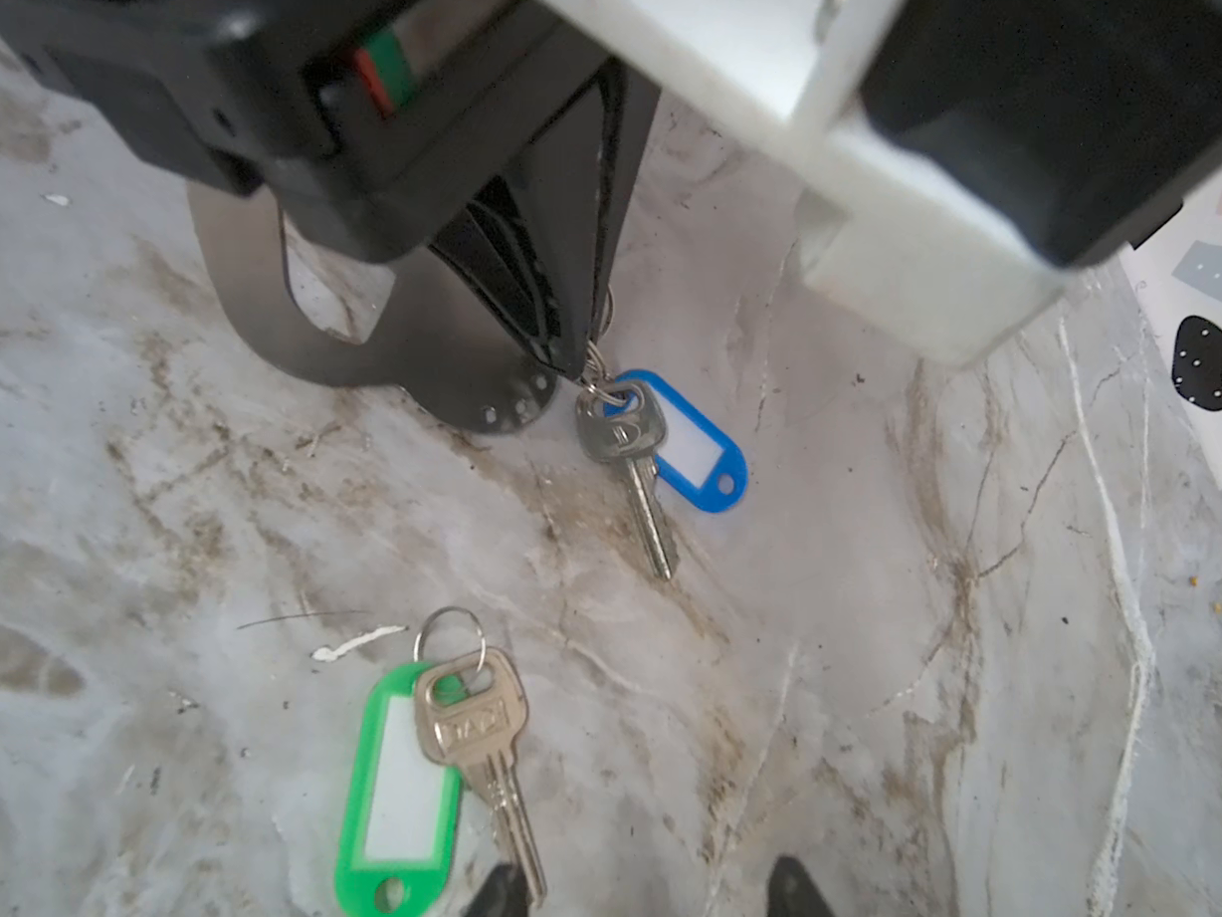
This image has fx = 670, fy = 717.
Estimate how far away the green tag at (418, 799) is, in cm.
13.6
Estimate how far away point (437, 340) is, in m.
0.173
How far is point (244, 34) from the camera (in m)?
0.064
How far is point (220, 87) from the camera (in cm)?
6.7
